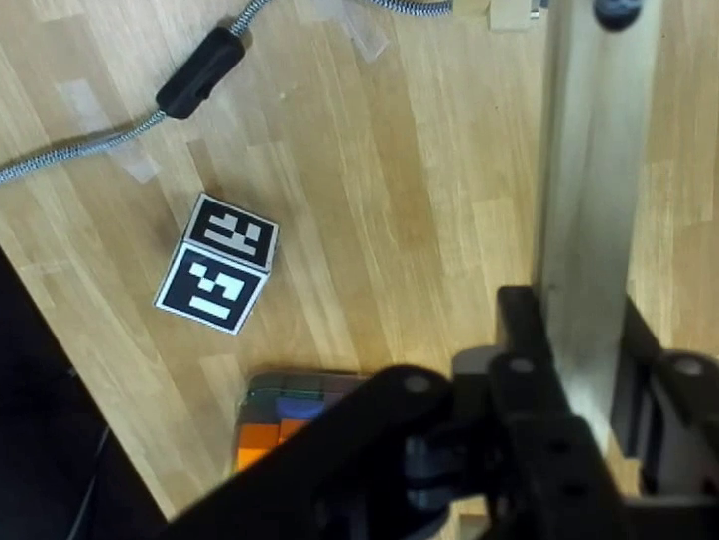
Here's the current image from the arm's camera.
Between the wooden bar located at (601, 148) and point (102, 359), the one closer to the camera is the wooden bar located at (601, 148).
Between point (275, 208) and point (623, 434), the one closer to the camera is point (623, 434).
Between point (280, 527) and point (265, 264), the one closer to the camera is point (280, 527).
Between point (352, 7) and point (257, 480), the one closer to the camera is point (257, 480).
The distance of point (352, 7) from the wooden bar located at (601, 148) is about twelve inches.
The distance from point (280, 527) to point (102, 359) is nineteen inches.
